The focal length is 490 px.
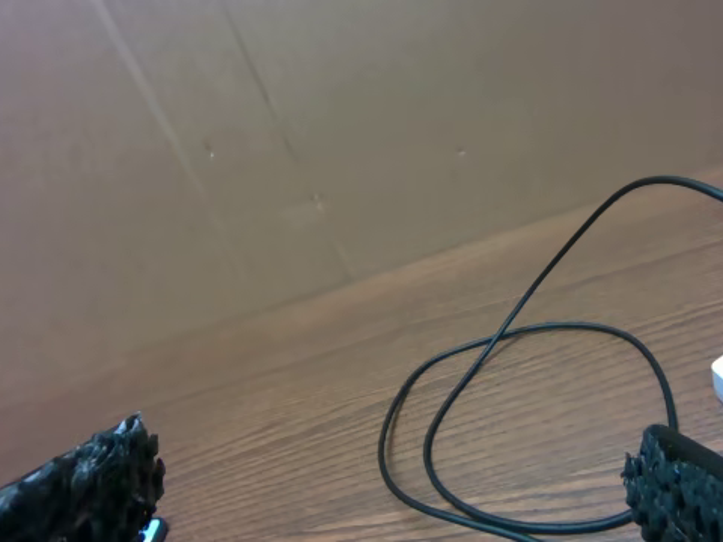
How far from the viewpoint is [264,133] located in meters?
0.61

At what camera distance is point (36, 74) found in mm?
621

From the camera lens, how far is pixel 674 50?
500 millimetres

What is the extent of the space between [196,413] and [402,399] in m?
0.25

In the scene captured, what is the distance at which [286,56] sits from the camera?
0.57m

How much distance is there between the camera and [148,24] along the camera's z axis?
576 millimetres

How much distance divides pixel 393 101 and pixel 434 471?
41.3 centimetres

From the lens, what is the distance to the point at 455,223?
24.43 inches

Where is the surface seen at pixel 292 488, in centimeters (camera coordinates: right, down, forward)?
(-5.1, 16.4, 37.4)

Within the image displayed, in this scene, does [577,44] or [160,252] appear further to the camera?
[160,252]

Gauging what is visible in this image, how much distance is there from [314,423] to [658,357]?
28.2 centimetres

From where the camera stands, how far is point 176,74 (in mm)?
595

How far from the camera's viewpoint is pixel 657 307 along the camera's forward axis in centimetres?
37.3

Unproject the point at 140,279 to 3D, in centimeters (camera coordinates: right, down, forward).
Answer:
(-31.3, 1.2, 72.4)

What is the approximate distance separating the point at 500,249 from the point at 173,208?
430 millimetres

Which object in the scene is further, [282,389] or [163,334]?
[163,334]

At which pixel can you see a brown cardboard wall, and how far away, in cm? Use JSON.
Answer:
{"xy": [228, 151], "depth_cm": 62.6}

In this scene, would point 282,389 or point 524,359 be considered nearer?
point 524,359
